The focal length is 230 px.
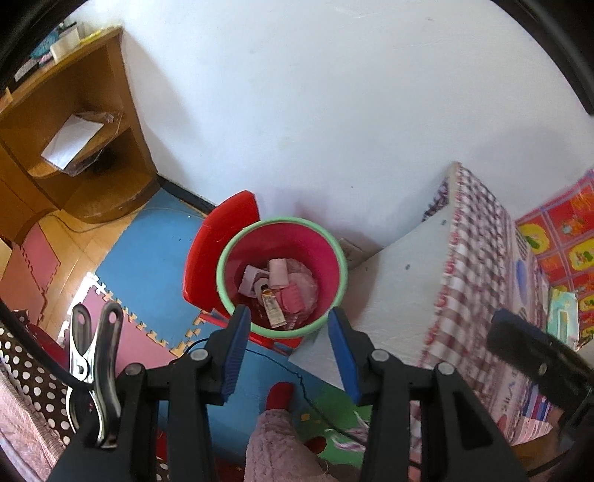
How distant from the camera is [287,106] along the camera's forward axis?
0.358 metres

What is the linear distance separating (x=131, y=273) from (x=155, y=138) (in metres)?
0.565

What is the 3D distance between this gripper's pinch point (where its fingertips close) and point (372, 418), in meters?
0.083

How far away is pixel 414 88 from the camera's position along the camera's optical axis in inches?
8.71

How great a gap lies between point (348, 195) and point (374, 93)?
0.832 feet

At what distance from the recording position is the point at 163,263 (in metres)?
0.856

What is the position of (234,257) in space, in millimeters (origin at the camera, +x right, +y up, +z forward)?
(-114, -9, 483)

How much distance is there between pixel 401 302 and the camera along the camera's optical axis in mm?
355

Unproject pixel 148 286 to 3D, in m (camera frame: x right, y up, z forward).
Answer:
(-0.577, -0.137, 0.812)

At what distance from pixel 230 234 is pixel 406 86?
0.451 m

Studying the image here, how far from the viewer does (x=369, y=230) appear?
0.556 metres

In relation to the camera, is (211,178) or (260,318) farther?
(211,178)

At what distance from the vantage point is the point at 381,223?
1.673 feet

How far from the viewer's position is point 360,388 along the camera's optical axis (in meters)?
0.064

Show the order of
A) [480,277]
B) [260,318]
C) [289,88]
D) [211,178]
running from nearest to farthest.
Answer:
[480,277], [289,88], [260,318], [211,178]

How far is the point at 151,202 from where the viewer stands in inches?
36.42

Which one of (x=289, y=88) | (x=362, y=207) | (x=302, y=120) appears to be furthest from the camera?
(x=362, y=207)

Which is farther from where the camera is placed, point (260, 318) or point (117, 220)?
point (117, 220)

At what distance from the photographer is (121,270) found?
2.626 feet

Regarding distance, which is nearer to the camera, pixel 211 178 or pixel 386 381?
pixel 386 381

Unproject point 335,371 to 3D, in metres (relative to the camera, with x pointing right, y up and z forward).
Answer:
(0.101, -0.248, 0.425)

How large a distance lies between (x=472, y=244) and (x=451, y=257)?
0.049m

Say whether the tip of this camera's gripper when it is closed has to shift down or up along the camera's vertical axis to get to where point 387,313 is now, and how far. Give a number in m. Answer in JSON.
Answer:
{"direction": "down", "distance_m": 0.076}

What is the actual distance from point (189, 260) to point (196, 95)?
383 mm

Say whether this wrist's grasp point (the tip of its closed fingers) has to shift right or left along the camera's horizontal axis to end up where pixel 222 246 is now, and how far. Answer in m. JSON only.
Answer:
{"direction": "left", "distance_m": 0.145}

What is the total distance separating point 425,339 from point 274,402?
0.766 meters

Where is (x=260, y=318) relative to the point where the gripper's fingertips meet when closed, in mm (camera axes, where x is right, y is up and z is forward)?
(-69, -132, 436)
